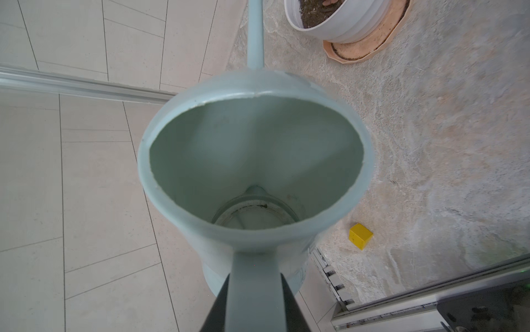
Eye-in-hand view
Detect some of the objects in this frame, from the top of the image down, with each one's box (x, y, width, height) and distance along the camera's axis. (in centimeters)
1. white flower pot: [284, 0, 107, 43], 24.5 cm
2. terracotta plant saucer: [323, 0, 90, 64], 31.0 cm
3. yellow cube: [349, 223, 24, 27], 32.3 cm

